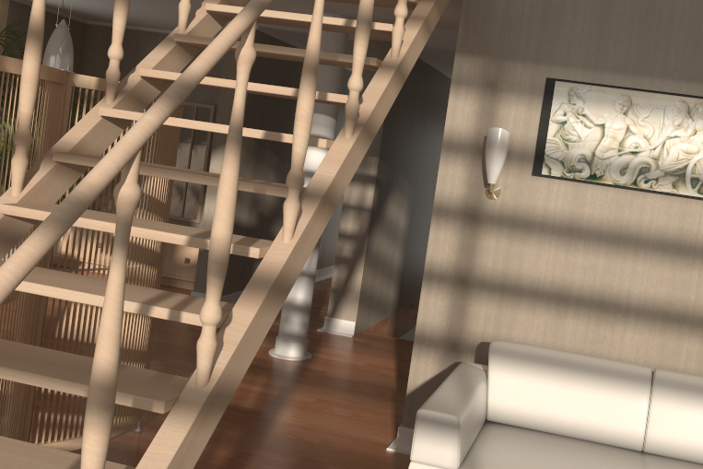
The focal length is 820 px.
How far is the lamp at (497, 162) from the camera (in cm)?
404.4
